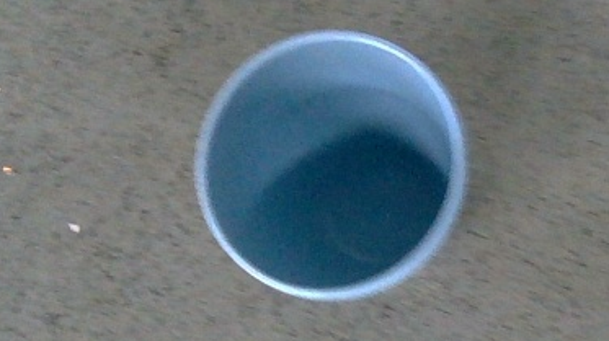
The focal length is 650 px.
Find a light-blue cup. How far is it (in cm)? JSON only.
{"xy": [338, 208], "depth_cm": 28.4}
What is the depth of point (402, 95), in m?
0.216
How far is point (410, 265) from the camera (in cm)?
18.0
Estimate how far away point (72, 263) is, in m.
0.302
